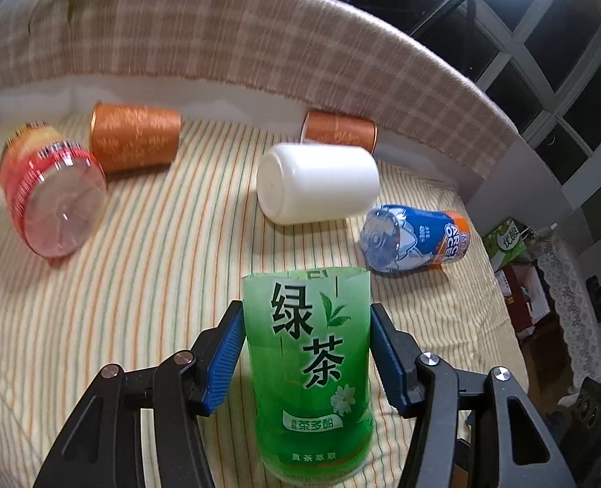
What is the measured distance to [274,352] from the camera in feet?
0.33

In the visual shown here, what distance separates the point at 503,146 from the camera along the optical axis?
357 mm

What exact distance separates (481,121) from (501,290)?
1.588 feet

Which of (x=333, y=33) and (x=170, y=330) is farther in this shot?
(x=333, y=33)

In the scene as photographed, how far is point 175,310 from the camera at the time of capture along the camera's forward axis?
167mm

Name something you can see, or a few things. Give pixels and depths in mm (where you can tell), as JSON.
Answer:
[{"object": "beige plaid fabric band", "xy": [219, 47]}, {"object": "green-tea bottle", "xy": [310, 376], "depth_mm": 95}, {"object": "red-labelled clear plastic cup", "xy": [52, 194]}, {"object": "white smooth plastic cup", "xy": [318, 183], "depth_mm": 203}]

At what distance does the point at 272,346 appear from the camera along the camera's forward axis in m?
0.10

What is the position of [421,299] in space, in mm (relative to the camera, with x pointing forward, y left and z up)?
(259, -133, -61)

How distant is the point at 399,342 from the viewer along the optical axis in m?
0.09

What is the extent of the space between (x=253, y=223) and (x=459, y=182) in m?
0.45

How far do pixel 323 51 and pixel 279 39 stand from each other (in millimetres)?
51

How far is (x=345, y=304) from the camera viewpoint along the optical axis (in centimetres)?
9.9

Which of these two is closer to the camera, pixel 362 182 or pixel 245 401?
pixel 245 401

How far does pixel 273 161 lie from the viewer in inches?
7.99

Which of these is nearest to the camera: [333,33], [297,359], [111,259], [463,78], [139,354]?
[297,359]

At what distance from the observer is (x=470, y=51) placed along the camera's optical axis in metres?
0.80

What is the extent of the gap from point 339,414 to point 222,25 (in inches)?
12.96

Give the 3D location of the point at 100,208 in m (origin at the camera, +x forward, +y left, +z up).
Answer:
(0.161, 0.160, 0.028)
